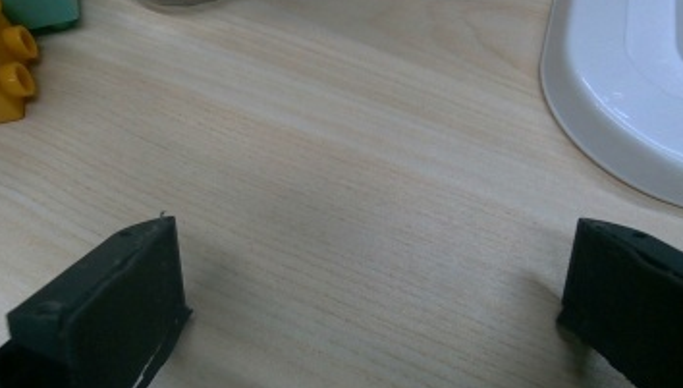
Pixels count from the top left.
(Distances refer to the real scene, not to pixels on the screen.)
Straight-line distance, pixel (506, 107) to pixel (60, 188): 12.9 centimeters.
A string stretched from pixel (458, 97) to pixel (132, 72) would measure 10.2 centimeters.
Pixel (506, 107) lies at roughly 12.7 centimeters from the camera.
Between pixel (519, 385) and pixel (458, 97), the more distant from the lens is pixel (458, 97).
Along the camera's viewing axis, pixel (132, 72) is 13.3 centimeters out.
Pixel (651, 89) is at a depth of 11.3 centimeters.
